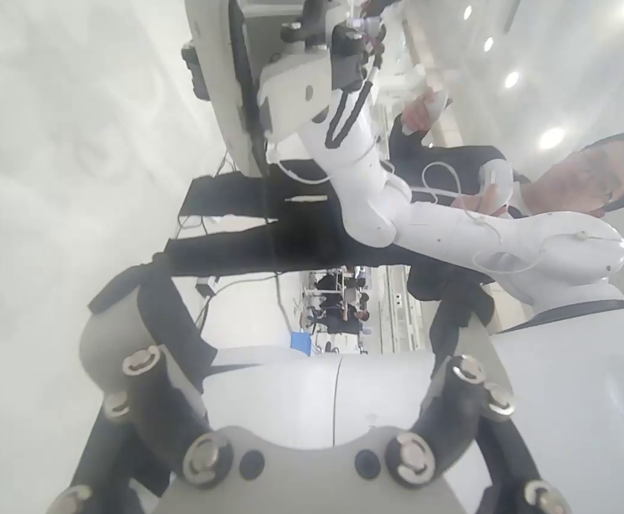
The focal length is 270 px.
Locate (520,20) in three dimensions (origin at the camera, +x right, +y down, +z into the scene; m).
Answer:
(3.425, -3.847, 4.585)

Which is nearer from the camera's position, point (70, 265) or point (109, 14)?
point (70, 265)

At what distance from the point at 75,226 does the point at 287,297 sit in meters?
3.116

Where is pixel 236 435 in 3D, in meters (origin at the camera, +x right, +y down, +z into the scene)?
(-0.018, 0.042, 0.061)

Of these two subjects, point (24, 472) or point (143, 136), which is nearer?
point (24, 472)

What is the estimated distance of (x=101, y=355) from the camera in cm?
7.4

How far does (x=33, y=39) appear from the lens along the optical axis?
22.5cm

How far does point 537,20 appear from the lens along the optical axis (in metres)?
4.372

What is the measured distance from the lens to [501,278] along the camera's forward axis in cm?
42.2

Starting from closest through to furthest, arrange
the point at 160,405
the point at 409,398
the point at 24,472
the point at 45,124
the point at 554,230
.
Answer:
1. the point at 160,405
2. the point at 24,472
3. the point at 45,124
4. the point at 409,398
5. the point at 554,230

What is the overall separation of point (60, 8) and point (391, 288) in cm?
500.7

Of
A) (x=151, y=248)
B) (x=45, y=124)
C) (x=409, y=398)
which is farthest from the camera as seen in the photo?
(x=151, y=248)

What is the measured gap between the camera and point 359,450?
0.057 meters

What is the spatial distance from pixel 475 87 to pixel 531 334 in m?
6.688

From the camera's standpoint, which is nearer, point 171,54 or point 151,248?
point 151,248

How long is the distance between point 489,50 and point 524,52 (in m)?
0.693

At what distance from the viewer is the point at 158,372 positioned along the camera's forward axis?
0.233ft

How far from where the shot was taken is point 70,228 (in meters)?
0.241

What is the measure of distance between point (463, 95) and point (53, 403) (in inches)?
270.29

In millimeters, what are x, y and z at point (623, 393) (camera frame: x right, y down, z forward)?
(265, 116, 215)

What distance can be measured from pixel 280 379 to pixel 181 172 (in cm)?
32.0

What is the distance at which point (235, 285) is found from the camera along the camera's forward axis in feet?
6.641

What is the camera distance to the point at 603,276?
335 mm
